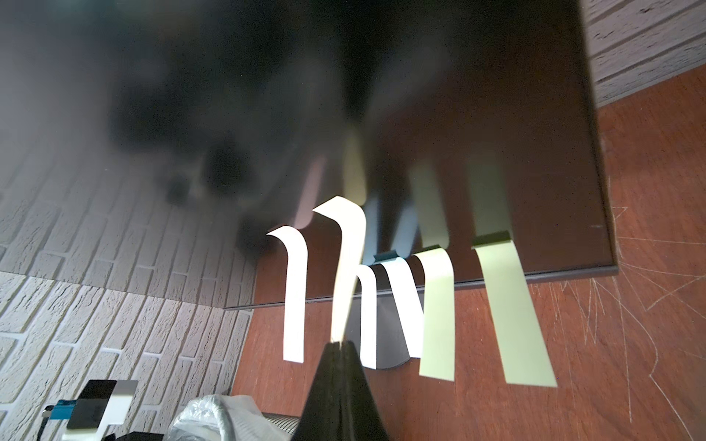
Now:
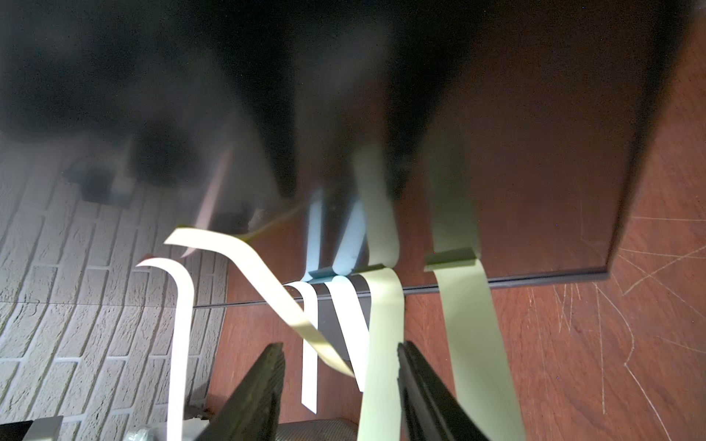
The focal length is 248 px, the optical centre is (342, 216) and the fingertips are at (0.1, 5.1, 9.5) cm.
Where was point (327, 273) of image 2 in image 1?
[388, 256]
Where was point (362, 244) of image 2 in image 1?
[416, 232]
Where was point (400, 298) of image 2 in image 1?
[451, 274]
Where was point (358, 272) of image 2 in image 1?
[415, 253]
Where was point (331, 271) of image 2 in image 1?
[392, 253]
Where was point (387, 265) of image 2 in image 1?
[441, 245]
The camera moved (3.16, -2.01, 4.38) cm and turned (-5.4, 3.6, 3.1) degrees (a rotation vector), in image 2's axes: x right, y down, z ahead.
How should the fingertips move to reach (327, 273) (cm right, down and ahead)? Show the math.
In image 1: (388, 256)
Lens distortion: small
Corrected for the turn = (388, 256) rotated by (5.4, -3.6, -3.1) degrees = (373, 230)
Shift in x = 373 - 327 = 46 px
Pixels from centre = 373 - 342 = 31 px
Depth = (focal length * move right - pixels from centre * move ahead) / shift = (248 * 3.16 - 31 * 4.38) / 46 = (783.68 - 135.78) / 46 = 647.9 / 46 = 14.1 cm
Right of the camera ~ -0.9 cm
Down from the camera ~ 3.0 cm
Offset = (right, down, depth) - fingertips = (-0.9, 3.0, 14.1) - (0.1, 5.1, 9.5) = (-1.0, -2.1, 4.6) cm
Between the fingers? no
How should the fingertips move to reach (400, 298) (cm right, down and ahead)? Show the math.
In image 1: (451, 274)
Lens distortion: small
Corrected for the turn = (451, 274) rotated by (5.4, -3.6, -3.1) degrees = (434, 243)
Shift in y = 243 - 298 = -55 px
Pixels from centre = 243 - 216 = 27 px
Depth = (focal length * move down - pixels from centre * move ahead) / shift = (248 * (-2.01) - 27 * 4.38) / (-55) = (-498.48 - 118.26) / (-55) = -616.74 / (-55) = 11.2 cm
Right of the camera ~ 2.7 cm
Down from the camera ~ 3.5 cm
Offset = (right, down, depth) - fingertips = (2.7, 3.5, 11.2) - (0.1, 5.1, 9.5) = (2.6, -1.6, 1.7) cm
Between the fingers? no
